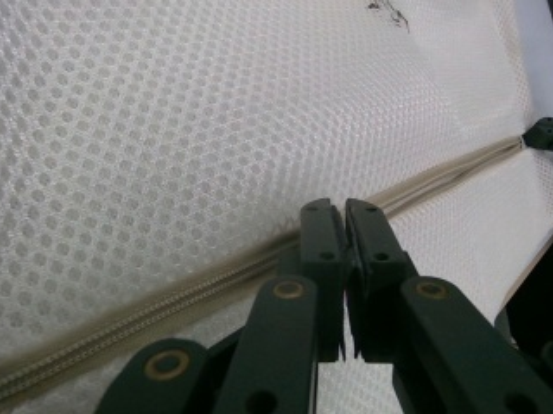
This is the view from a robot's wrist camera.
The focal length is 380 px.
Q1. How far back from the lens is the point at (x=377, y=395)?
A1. 13.8 cm

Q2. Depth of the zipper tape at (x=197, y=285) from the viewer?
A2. 11.1 cm

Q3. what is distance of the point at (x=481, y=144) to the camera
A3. 24.1 cm

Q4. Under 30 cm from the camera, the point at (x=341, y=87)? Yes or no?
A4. yes

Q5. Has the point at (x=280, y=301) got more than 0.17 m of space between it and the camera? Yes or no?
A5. no

